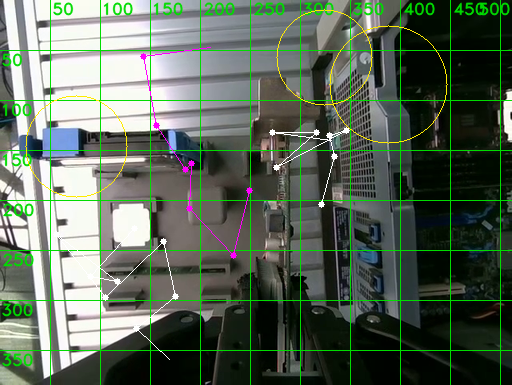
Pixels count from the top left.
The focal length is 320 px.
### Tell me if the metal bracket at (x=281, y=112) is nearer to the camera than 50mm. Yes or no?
No

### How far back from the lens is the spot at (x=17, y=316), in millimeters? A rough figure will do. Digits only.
1293

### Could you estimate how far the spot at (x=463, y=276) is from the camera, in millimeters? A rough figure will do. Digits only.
376

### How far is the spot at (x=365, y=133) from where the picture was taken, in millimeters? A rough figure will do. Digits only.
259

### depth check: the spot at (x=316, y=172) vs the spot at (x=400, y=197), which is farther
spot at (x=316, y=172)

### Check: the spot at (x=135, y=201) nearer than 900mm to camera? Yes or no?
Yes

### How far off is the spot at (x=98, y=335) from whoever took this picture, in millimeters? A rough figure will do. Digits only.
394

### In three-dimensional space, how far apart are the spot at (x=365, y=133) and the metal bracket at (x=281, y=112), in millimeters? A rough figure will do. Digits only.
154

